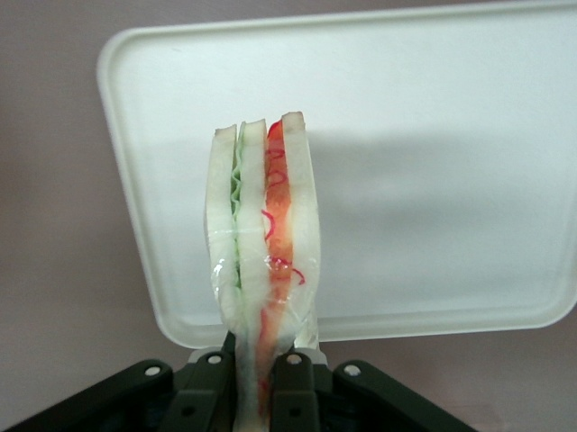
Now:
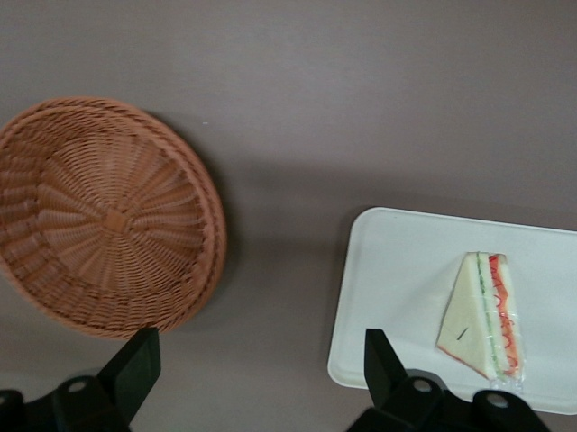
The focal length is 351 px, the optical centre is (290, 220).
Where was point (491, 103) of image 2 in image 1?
out of view
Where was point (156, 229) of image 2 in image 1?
out of view
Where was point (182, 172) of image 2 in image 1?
out of view
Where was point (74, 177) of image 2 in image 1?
out of view
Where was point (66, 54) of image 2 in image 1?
out of view
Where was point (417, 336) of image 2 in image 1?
hidden
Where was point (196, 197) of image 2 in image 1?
out of view
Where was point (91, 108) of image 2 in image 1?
out of view
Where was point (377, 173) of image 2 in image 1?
out of view
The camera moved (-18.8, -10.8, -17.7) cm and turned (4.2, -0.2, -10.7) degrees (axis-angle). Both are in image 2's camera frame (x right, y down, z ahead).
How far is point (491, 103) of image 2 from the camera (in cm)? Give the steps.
Same point in image 1: out of view, so can't triangulate
Estimated depth: about 39.0 cm
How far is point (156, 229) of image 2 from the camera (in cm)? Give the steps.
Same point in image 1: out of view, so can't triangulate
Estimated depth: about 44.1 cm
